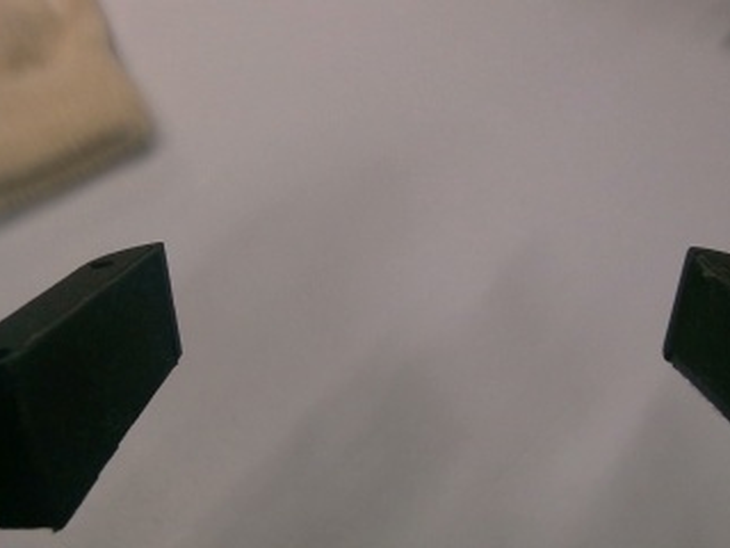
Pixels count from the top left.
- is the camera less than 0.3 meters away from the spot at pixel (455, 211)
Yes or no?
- Yes
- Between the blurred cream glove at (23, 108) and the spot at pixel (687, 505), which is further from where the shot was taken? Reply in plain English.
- Looks like the blurred cream glove at (23, 108).
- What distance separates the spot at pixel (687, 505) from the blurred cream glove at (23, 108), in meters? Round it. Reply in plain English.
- Straight line: 0.25 meters.
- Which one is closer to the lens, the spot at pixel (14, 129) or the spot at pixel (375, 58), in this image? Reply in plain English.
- The closer one is the spot at pixel (14, 129).
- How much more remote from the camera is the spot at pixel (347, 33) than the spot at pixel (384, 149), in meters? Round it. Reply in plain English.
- Estimated 0.04 meters.
